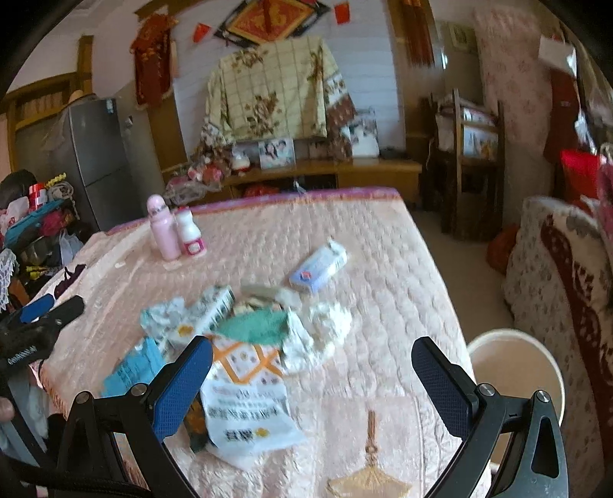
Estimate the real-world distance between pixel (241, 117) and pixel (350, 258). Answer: 151.7cm.
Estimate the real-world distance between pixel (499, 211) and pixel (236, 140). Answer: 183.3cm.
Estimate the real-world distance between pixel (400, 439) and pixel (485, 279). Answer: 109.8cm.
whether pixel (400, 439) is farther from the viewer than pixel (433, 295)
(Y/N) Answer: N.
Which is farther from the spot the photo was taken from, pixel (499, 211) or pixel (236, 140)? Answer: Pixel (236, 140).
